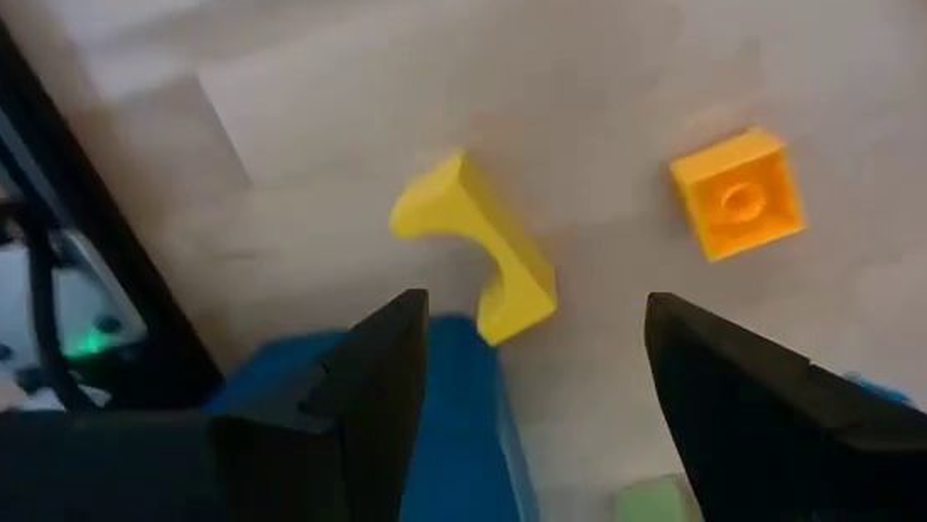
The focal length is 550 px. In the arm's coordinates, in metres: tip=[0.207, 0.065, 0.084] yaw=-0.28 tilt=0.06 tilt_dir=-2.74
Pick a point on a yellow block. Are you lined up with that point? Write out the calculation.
Yellow block: pixel (448, 203)
Spot straight below the gripper: (516, 172)
Gap right in the picture ≈ -0.022 m
Gap up in the picture ≈ -0.002 m
Picture right, in the arm's axes = (cos(yaw), sin(yaw)) = (cos(-0.28), sin(-0.28)) = (0.961, -0.276)
Picture up, in the arm's axes = (-sin(yaw), cos(yaw)) = (0.276, 0.961)
Move = gap right · picture right + gap up · picture up = -0.022 · (0.961, -0.276) + (-0.002) · (0.276, 0.961) = (-0.022, 0.004) m
New position = tip + move = (0.207, 0.065) + (-0.022, 0.004) = (0.185, 0.069) m
Distance to move = √((-0.022)² + 0.004²) = 0.022 m
Lined up (within 0.02 m)? 0.022 ≥ 0.02, so no
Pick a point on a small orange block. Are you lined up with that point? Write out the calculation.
Small orange block: pixel (733, 178)
Spot straight below the gripper: (516, 172)
Gap right in the picture ≈ 0.070 m
Gap up in the picture ≈ 0.006 m
Picture right, in the arm's axes = (cos(yaw), sin(yaw)) = (cos(-0.28), sin(-0.28)) = (0.961, -0.276)
Picture up, in the arm's axes = (-sin(yaw), cos(yaw)) = (0.276, 0.961)
Move = gap right · picture right + gap up · picture up = 0.070 · (0.961, -0.276) + 0.006 · (0.276, 0.961) = (0.069, -0.014) m
New position = tip + move = (0.207, 0.065) + (0.069, -0.014) = (0.276, 0.051) m
Distance to move = √(0.069² + (-0.014)²) = 0.070 m
Lined up (within 0.02 m)? 0.070 ≥ 0.02, so no
